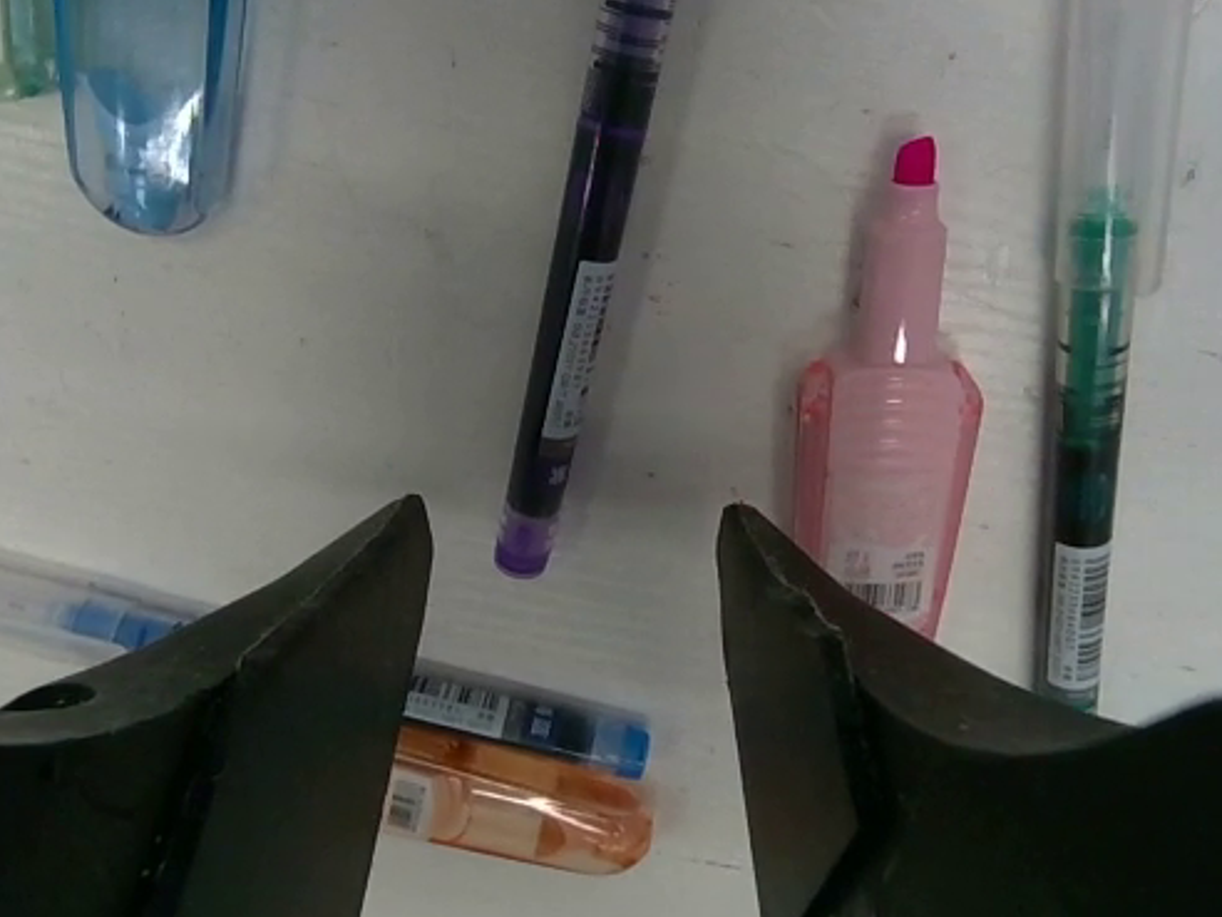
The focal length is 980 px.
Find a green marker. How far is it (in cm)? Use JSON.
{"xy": [1126, 21], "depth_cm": 12.5}
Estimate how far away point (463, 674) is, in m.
0.19
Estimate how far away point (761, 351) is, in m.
0.15
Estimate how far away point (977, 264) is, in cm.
14.3
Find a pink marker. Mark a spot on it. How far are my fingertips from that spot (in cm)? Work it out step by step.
Where the fingertips would meet: at (570, 530), depth ~ 14.9 cm
Pink marker: at (890, 408), depth ~ 14.1 cm
Ahead = object depth - fingertip depth = 14.1 - 14.9 = -0.8 cm
Right of the fingertips ~ 4.7 cm
Down from the fingertips ~ -1.8 cm
Total distance = sqrt(ahead**2 + right**2 + down**2) = sqrt((-0.8)**2 + 4.7**2 + (-1.8)**2) = 5.1 cm
